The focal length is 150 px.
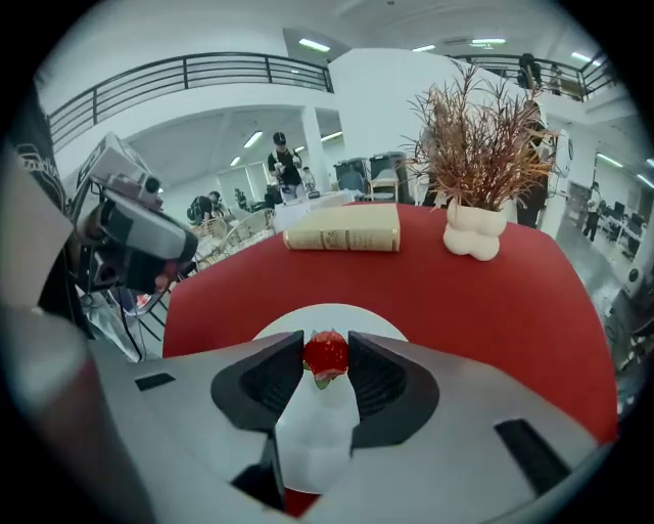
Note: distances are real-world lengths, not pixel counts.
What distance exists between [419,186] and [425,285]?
2.956 metres

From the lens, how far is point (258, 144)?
383.0 centimetres

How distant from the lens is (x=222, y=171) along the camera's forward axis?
381.6cm

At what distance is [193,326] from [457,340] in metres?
0.318

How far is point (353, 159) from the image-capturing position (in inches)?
107.83

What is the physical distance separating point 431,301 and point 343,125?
4.008 m

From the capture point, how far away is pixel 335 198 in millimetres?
1494

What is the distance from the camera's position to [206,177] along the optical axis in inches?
141.93

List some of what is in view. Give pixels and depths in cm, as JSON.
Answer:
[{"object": "red strawberry", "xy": [325, 352], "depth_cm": 9.9}, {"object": "white plate", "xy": [367, 319], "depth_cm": 13.7}]

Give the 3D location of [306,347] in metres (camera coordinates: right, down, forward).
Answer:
(-0.015, 0.064, 0.102)

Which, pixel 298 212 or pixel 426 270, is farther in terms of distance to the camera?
pixel 298 212

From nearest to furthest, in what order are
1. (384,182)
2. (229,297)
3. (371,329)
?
(371,329), (229,297), (384,182)

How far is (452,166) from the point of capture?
0.516 feet

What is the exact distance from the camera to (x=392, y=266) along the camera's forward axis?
0.713ft

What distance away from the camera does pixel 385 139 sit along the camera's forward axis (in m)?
2.373

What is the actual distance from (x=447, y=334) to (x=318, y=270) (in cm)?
18.7

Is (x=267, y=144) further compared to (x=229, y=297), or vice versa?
(x=267, y=144)

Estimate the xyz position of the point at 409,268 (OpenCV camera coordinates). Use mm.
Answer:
(118, 13, 205)
